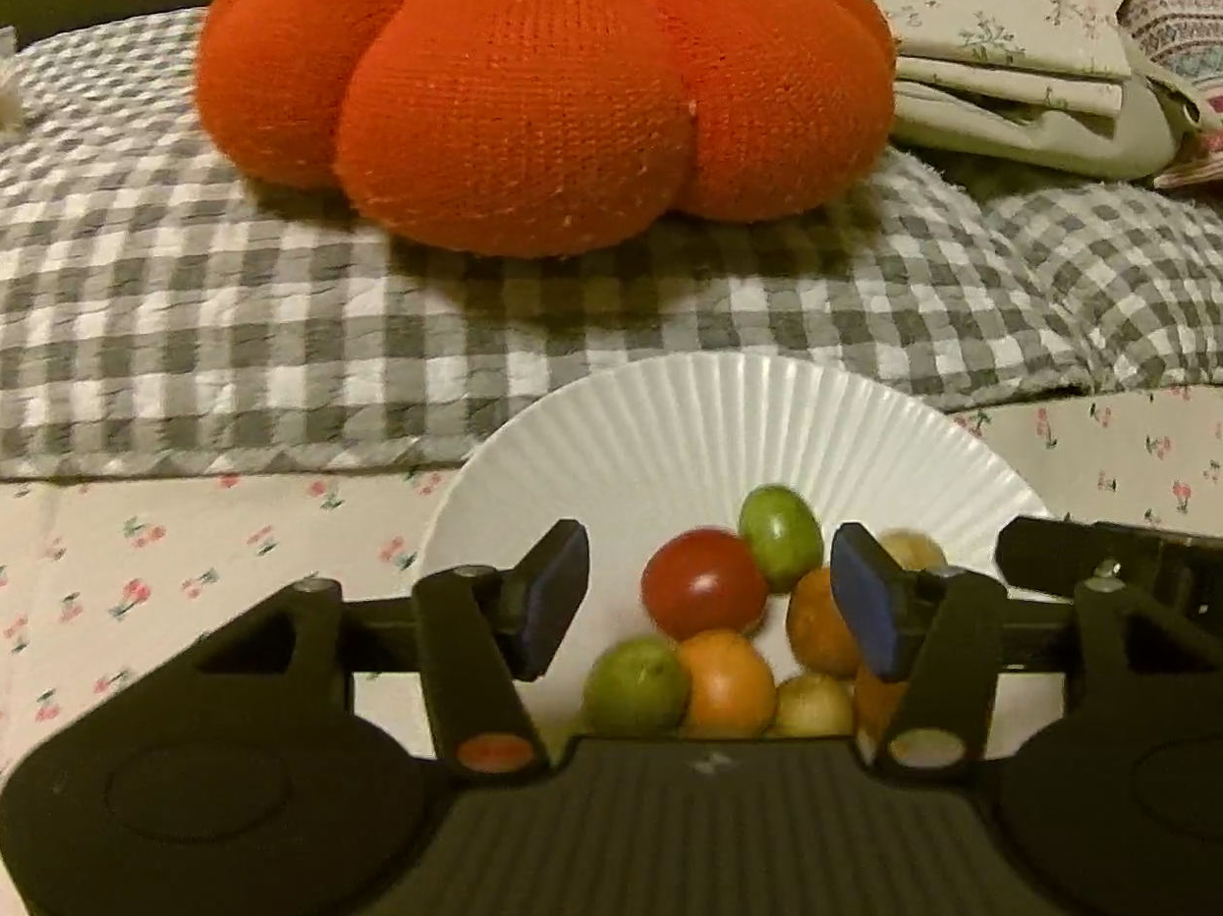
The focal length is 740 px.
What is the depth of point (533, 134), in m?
0.225
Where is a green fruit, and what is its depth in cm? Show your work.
Position in the image: (780, 536)
Edge pixels: (756, 489), (805, 574)
Span in the image = √((805 − 756)² + (574 − 489)²) = 98 px
Physical span ≈ 3.2 cm
Distance = focal length × physical span / span in the image = 740 × 3.2 / 98 = 24.2 cm
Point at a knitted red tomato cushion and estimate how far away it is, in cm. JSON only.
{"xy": [544, 80], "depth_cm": 22.4}
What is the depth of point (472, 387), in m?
0.259
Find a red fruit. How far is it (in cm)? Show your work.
Position in the image: (703, 582)
Edge pixels: (640, 589), (764, 575)
Span in the image = √((764 − 640)² + (589 − 575)²) = 125 px
Physical span ≈ 3.8 cm
Distance = focal length × physical span / span in the image = 740 × 3.8 / 125 = 22.5 cm
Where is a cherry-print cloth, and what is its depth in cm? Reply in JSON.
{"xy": [132, 590], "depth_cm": 19.1}
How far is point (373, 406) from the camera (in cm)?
24.6
